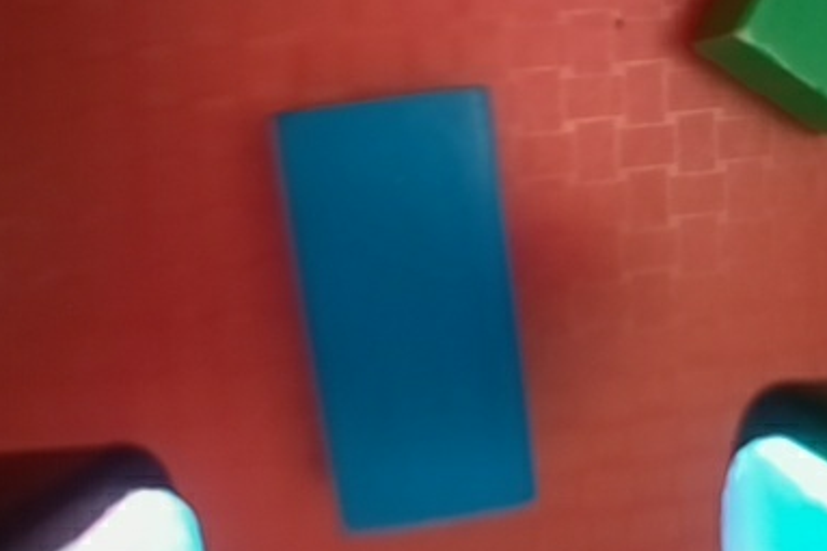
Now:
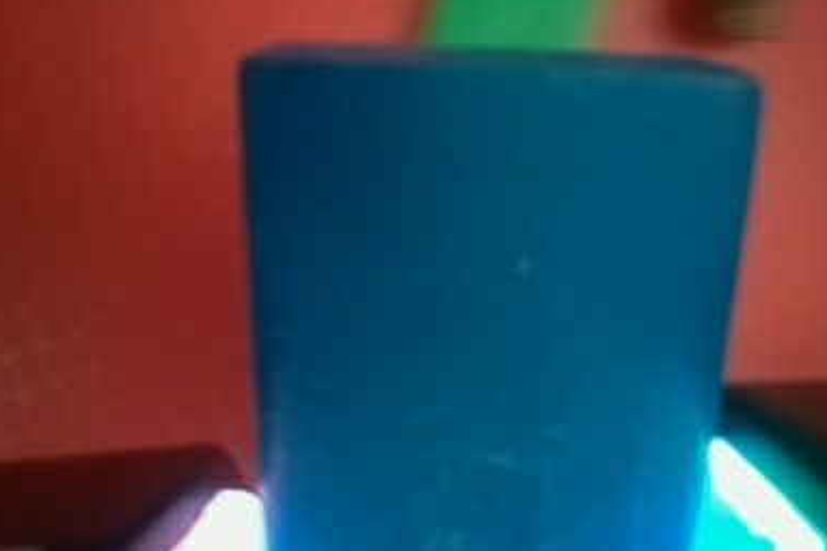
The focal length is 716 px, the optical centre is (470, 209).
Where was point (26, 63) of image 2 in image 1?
out of view
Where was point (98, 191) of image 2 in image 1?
[336, 52]
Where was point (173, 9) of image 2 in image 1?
out of view
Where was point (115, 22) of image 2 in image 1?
out of view
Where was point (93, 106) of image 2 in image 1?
out of view
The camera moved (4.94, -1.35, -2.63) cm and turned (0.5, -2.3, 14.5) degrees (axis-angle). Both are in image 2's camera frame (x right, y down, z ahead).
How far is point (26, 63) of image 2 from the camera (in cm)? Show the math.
Match in image 1: out of view, so can't triangulate
Estimated depth: about 12.8 cm
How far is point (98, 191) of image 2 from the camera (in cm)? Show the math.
Match in image 1: (336, 52)
Lens distortion: small
Without the rotation = (336, 52) rotated by (-0.5, 2.3, -14.5) degrees = (332, 94)
Shift in x = 332 - 98 = 234 px
Pixels from centre = 332 - 470 = -138 px
Depth = (focal length * move right - pixels from centre * move ahead) / shift = (716 * 4.94 - (-138) * (-2.63)) / 234 = (3537.04 - 362.94) / 234 = 3174.1 / 234 = 13.6 cm
